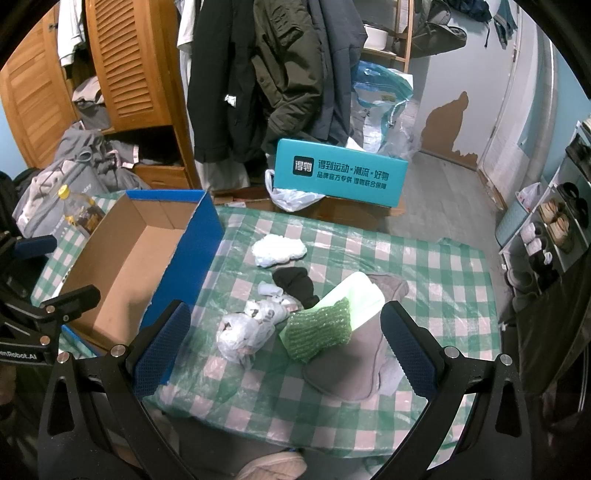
Distance of the point at 395,405 from the lens?
[A] 0.245 metres [B] 0.135 metres
[A]
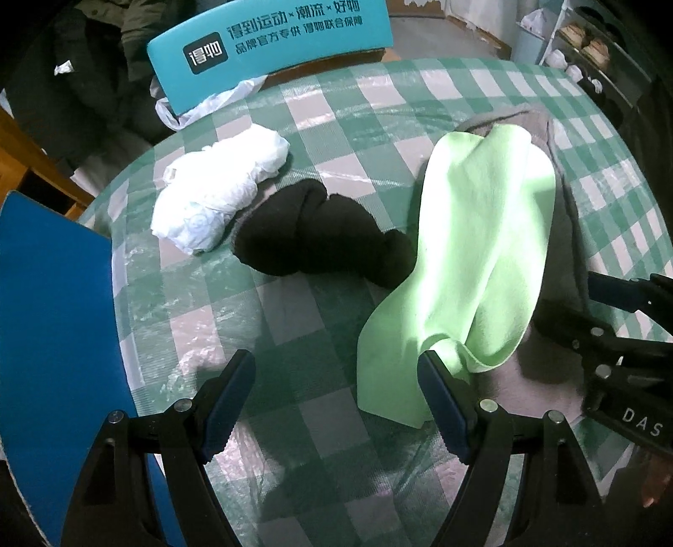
Distance of the point at 282,111 from the lens?
[A] 0.042 metres [B] 0.083 metres [C] 0.164 metres [D] 0.322 metres
[C]
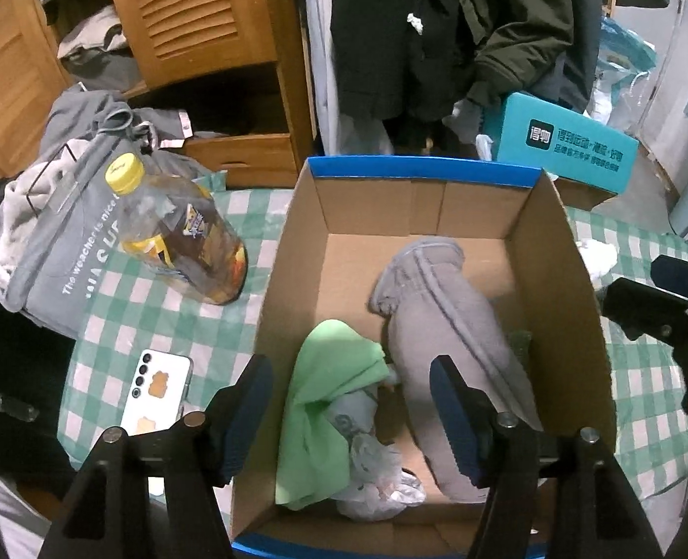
Distance of the point at 319,300 from the lens?
[A] 0.454 metres [B] 0.310 metres [C] 0.977 metres [D] 0.666 metres
[B]
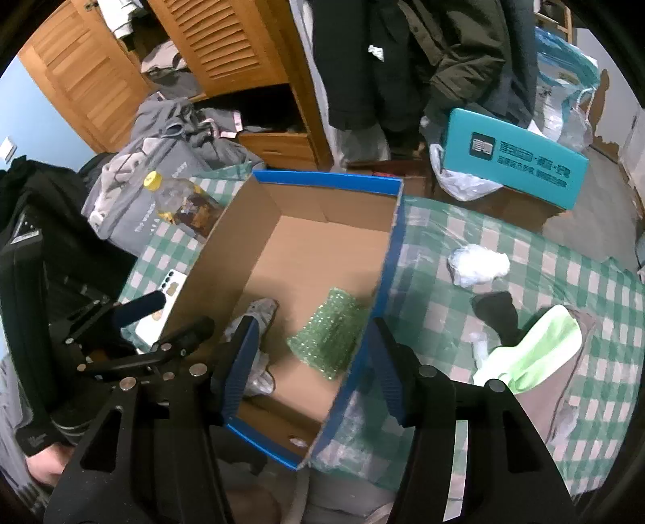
Distance of the point at 221,337 from the lens?
[A] 0.222 metres [B] 0.359 metres
[B]
